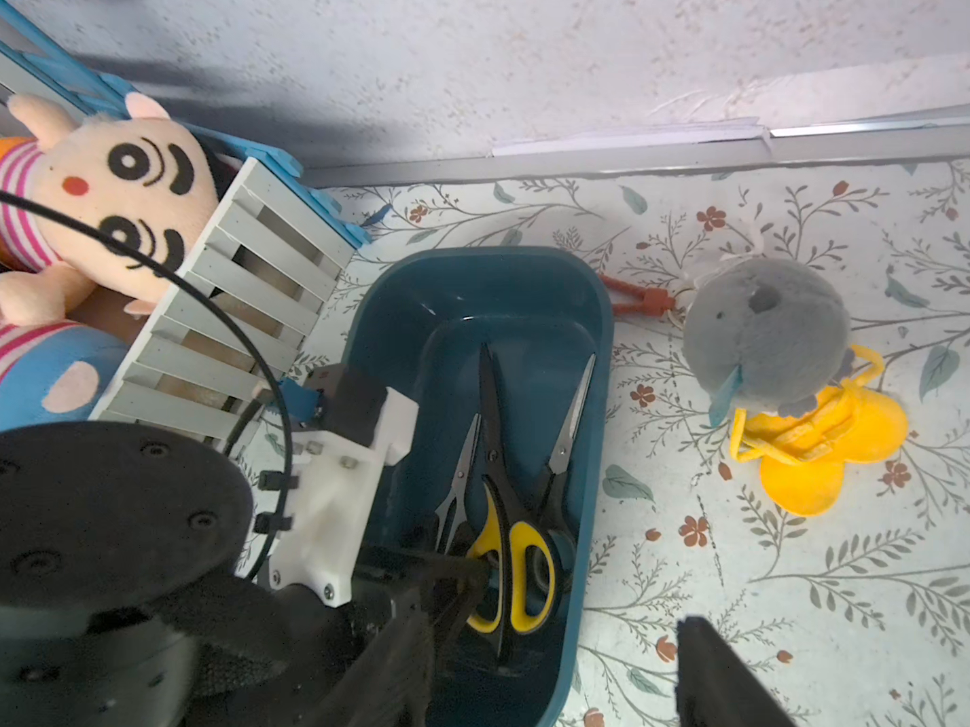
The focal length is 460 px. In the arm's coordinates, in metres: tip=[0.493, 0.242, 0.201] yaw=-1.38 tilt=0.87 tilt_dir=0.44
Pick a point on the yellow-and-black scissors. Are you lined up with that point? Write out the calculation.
Yellow-and-black scissors: pixel (519, 548)
Where the gripper would land if lowered vertically: (638, 600)
Error right in the picture ≈ -0.066 m
Error up in the picture ≈ 0.026 m
Picture right, in the arm's axes = (cos(yaw), sin(yaw)) = (cos(-1.38), sin(-1.38)) = (0.190, -0.982)
Picture up, in the arm's axes = (-sin(yaw), cos(yaw)) = (0.982, 0.190)
Move = error right × picture right + error up × picture up = -0.066 × (0.190, -0.982) + 0.026 × (0.982, 0.190) = (0.013, 0.070) m
Goal = tip + move = (0.493, 0.242) + (0.013, 0.070) = (0.506, 0.312) m
Distance to move = √(0.013² + 0.070²) = 0.071 m
Lined up (within 0.02 m)? 0.071 ≥ 0.02, so no
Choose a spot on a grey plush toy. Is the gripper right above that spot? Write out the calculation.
Grey plush toy: pixel (767, 327)
Where the gripper would land if lowered vertically: (638, 600)
Error right in the picture ≈ 0.074 m
Error up in the picture ≈ 0.112 m
Picture right, in the arm's axes = (cos(yaw), sin(yaw)) = (cos(-1.38), sin(-1.38)) = (0.190, -0.982)
Picture up, in the arm's axes = (-sin(yaw), cos(yaw)) = (0.982, 0.190)
Move = error right × picture right + error up × picture up = 0.074 × (0.190, -0.982) + 0.112 × (0.982, 0.190) = (0.124, -0.051) m
Goal = tip + move = (0.493, 0.242) + (0.124, -0.051) = (0.617, 0.191) m
Distance to move = √(0.124² + (-0.051)²) = 0.134 m
Lined up (within 0.02 m)? 0.134 ≥ 0.02, so no
